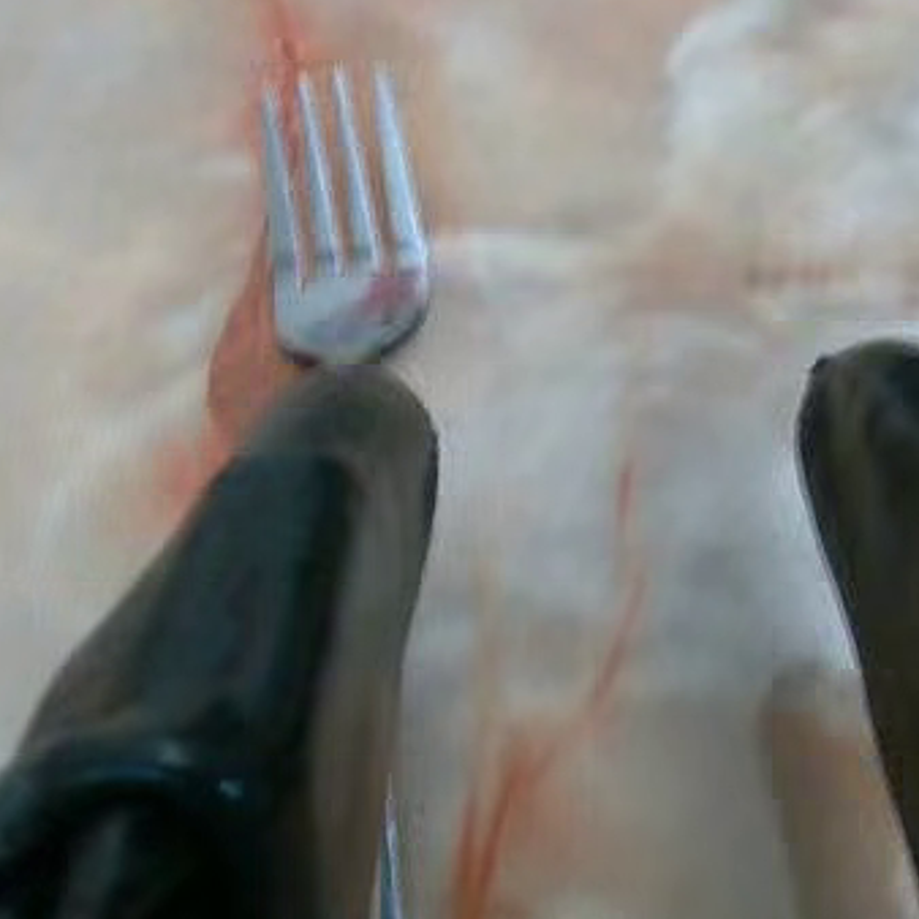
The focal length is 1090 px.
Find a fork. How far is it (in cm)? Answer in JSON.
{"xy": [341, 227], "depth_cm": 18.1}
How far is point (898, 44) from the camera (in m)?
0.203
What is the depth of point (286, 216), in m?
0.184
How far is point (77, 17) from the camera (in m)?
0.237
